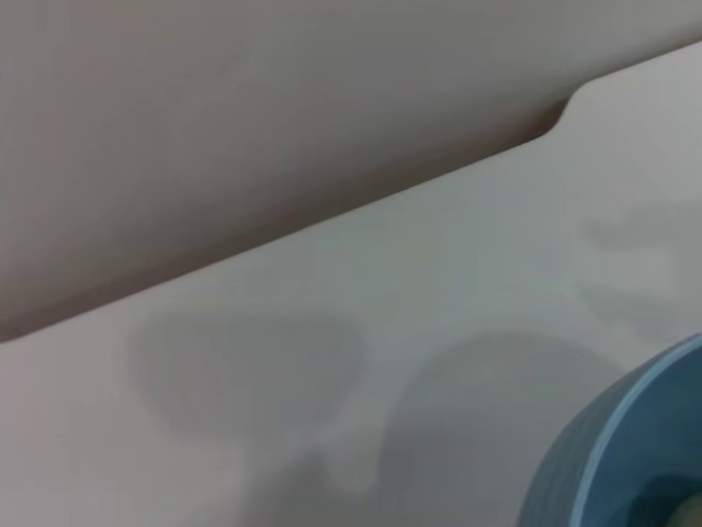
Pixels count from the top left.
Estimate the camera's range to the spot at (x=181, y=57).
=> 25.2 cm.
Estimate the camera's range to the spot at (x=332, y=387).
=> 30.3 cm.
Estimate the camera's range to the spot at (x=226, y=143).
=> 30.4 cm.
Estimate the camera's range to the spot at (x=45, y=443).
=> 27.7 cm.
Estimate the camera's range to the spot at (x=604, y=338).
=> 33.1 cm.
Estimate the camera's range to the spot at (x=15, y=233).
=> 28.5 cm.
